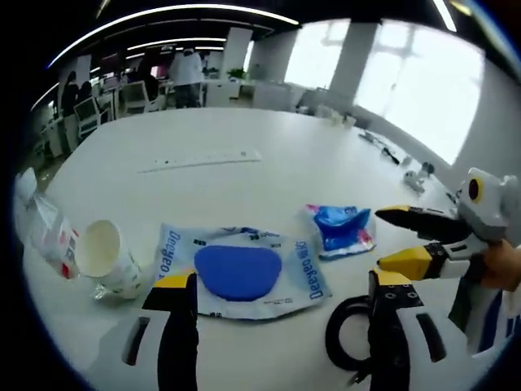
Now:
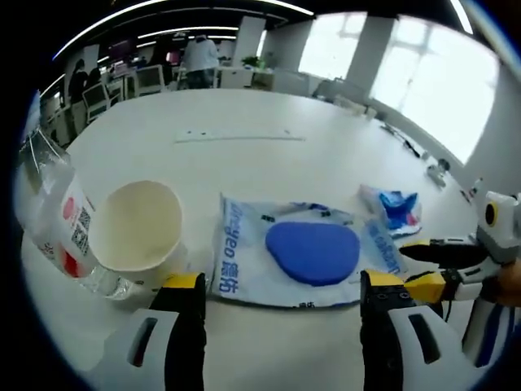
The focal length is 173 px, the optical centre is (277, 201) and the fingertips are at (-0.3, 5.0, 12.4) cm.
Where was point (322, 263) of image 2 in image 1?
[240, 282]
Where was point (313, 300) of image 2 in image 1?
[221, 311]
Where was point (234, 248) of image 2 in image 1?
[169, 265]
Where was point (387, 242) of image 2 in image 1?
[312, 265]
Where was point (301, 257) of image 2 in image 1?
[220, 276]
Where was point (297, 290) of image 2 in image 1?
[213, 302]
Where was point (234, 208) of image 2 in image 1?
[172, 234]
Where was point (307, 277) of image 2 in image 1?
[223, 293]
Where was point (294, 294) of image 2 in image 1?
[210, 305]
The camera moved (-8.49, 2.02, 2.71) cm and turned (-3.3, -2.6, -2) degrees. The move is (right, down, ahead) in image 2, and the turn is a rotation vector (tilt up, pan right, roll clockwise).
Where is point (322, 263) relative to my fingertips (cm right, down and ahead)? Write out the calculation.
In image 1: (240, 282)
Lens distortion: too large to triangulate
Depth ≈ 16.0 cm
Right of the camera ≈ 4.5 cm
Down from the camera ≈ 6.2 cm
From the fingertips = (right, down, depth) - fingertips = (4.5, 6.2, 16.0) - (-0.3, 5.0, 12.4) = (4.8, 1.2, 3.6) cm
Between the fingers? no
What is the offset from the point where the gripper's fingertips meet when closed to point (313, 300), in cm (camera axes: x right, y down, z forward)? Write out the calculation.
In image 1: (221, 311)
Lens distortion: too large to triangulate
Depth ≈ 13.1 cm
Right of the camera ≈ 3.1 cm
Down from the camera ≈ 8.7 cm
From the fingertips = (right, down, depth) - fingertips = (3.1, 8.7, 13.1) - (-0.3, 5.0, 12.4) = (3.4, 3.7, 0.7) cm
Between the fingers? no
